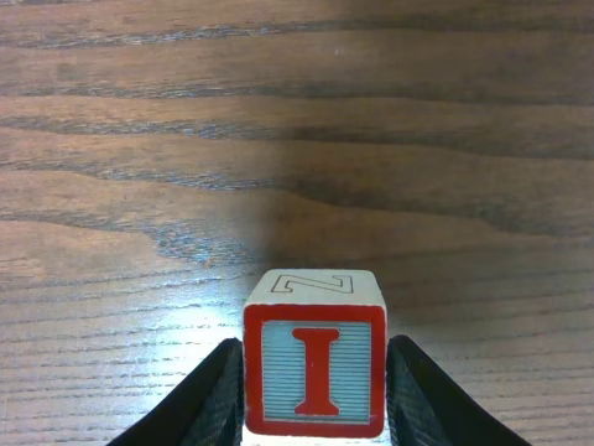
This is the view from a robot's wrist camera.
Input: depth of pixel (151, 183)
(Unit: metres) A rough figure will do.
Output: The camera is 0.11 m from pixel (151, 183).
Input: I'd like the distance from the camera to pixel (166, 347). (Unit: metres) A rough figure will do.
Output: Estimated at 0.12 m.
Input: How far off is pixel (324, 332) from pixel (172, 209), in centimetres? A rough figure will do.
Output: Just about 6 cm.
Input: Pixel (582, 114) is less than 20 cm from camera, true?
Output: Yep.
